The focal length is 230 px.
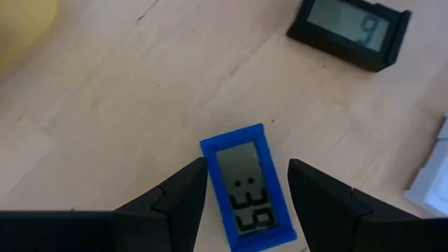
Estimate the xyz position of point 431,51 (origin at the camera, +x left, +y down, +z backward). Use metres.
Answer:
(-0.134, -0.050, -0.146)

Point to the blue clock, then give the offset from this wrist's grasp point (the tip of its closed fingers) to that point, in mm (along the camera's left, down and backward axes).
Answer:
(247, 187), offset (-1, 11, -8)

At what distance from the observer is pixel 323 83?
13.9 centimetres

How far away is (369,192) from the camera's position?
13.5 centimetres

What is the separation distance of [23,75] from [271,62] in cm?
14.5

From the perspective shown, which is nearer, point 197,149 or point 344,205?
point 344,205

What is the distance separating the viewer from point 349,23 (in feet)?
0.435

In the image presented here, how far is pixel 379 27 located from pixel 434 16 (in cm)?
5.1

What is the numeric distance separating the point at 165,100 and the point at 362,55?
11.7 centimetres

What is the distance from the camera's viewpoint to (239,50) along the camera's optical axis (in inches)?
5.44

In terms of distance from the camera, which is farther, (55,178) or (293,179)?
(55,178)

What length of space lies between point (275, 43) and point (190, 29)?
0.053 meters

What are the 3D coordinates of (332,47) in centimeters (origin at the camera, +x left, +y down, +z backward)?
(-6.3, -4.8, -13.3)

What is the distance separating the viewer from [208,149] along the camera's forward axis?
0.117 meters

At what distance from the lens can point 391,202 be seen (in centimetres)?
13.5

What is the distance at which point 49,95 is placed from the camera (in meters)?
0.129

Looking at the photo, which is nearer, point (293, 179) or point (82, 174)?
point (293, 179)

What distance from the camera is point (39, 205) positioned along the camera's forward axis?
12.3 cm
